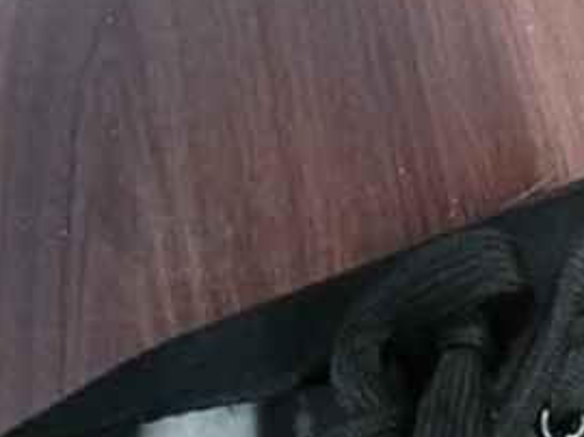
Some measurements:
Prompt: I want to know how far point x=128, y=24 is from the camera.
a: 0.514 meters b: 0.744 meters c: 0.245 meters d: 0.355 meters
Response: c

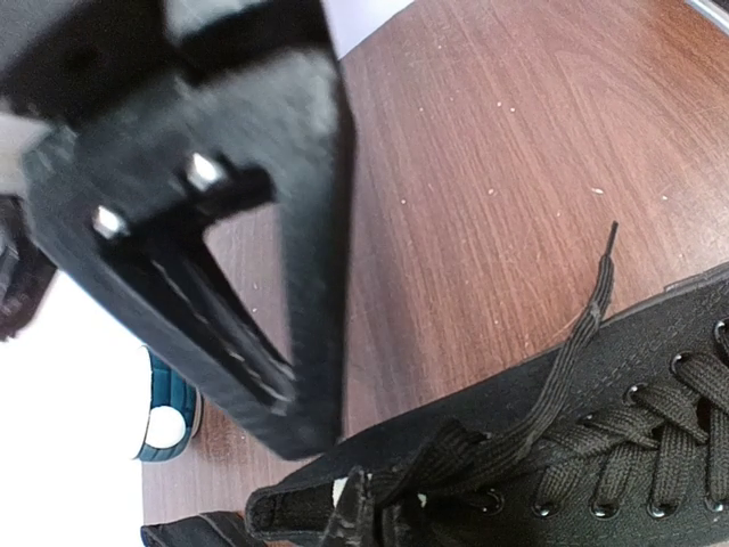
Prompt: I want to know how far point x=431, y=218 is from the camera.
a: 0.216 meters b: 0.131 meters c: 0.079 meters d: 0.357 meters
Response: a

